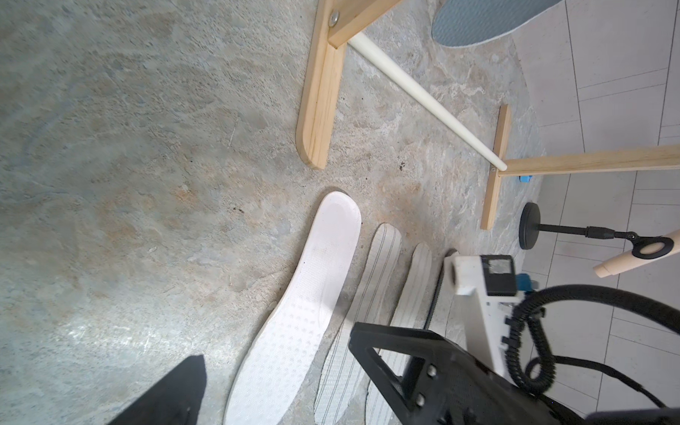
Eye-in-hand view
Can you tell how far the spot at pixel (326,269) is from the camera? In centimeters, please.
It's 24.7 cm away.
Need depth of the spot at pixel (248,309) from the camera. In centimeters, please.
It's 19.9 cm away.
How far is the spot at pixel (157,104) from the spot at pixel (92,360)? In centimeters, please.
About 14.8 cm, straight-line.
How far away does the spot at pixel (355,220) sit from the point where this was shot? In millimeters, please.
The spot at pixel (355,220) sits about 268 mm away.
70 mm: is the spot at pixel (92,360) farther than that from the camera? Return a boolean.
true
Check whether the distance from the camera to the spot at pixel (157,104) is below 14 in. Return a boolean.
true
